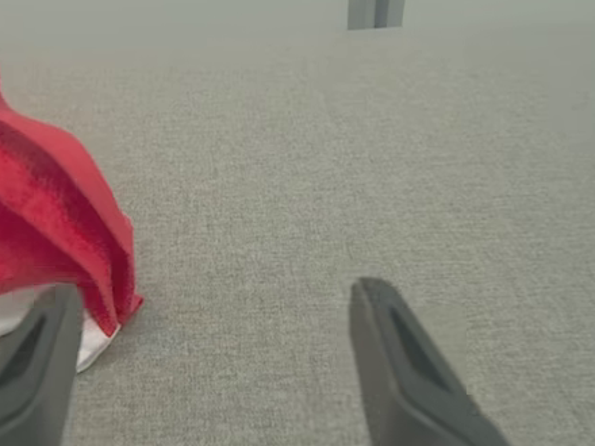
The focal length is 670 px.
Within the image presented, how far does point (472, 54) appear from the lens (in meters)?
0.449

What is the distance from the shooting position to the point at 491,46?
463mm

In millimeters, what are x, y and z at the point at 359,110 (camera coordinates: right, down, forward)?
(31, -60, 369)

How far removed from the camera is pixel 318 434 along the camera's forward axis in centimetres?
20.4

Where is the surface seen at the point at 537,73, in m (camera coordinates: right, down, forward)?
(0.140, -0.088, 0.421)

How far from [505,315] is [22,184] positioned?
171 mm

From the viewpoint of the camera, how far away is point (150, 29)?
0.772m

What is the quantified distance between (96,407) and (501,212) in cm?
18.6

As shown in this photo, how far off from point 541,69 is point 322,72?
13.2 centimetres

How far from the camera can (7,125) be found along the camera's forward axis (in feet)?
0.597

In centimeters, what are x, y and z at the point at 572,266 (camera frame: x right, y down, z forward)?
(10.4, 1.7, 27.1)

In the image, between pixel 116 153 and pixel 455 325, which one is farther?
pixel 116 153

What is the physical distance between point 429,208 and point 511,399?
0.098 meters

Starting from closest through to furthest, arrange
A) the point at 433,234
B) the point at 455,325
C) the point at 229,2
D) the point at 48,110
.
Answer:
the point at 455,325
the point at 433,234
the point at 48,110
the point at 229,2

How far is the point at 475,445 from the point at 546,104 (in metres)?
0.339

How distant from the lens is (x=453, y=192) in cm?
30.6

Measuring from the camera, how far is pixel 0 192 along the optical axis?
18.2 centimetres

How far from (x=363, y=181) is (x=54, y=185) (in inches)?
6.16

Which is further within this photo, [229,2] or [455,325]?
[229,2]

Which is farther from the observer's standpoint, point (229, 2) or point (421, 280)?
point (229, 2)

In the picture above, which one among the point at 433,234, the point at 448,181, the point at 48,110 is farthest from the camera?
the point at 48,110

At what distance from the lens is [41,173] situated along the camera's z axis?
0.187 m

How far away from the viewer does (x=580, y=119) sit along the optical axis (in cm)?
37.1
